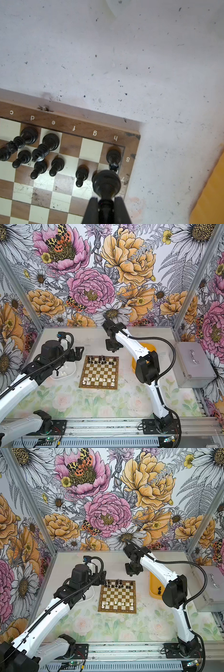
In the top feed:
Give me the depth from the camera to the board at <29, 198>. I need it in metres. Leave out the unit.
0.21
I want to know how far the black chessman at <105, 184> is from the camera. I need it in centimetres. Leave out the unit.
11
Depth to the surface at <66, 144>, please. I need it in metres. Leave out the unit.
0.20
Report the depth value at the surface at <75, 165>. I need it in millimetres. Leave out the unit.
200
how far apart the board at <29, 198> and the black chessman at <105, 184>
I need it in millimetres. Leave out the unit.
159
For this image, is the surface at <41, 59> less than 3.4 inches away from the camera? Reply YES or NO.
NO
